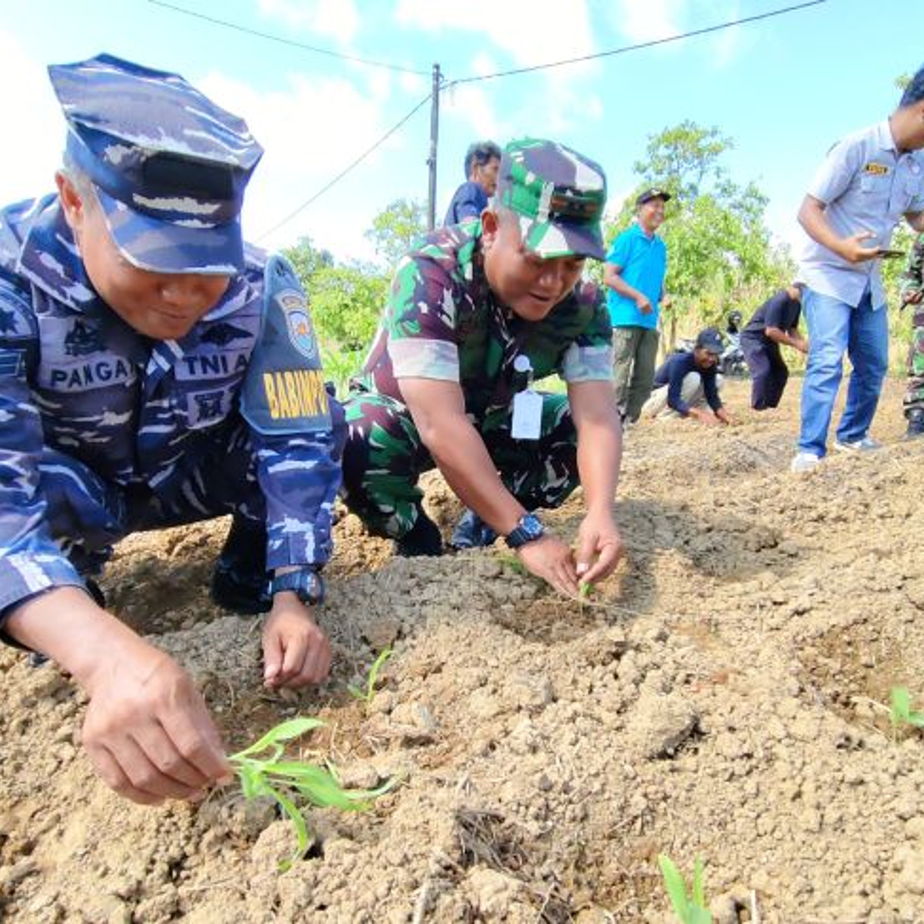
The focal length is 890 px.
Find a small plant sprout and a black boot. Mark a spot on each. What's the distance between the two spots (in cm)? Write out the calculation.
Small plant sprout: pixel (296, 780), depth ≈ 89.3 cm
Black boot: pixel (241, 568), depth ≈ 145.3 cm
Difference in the image plane ≈ 24.9 cm
Depth difference = 145.3 - 89.3 = 56.0 cm
Total distance = √(difference in the image plane² + depth difference²) = √(24.9² + 56.0²) = 61.3 cm
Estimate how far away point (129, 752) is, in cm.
79.6
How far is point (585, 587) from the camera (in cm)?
132.9
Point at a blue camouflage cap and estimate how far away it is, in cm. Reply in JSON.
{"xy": [160, 164], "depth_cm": 90.4}
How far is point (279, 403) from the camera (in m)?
1.24
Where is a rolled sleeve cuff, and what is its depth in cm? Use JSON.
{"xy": [8, 585], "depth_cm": 88.5}
